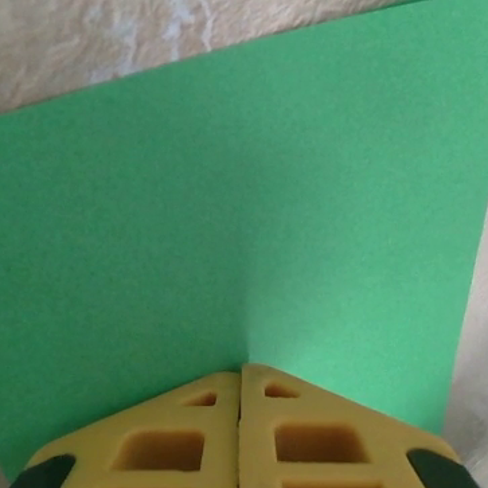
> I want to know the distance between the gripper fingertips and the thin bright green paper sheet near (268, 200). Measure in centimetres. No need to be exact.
Approx. 4cm
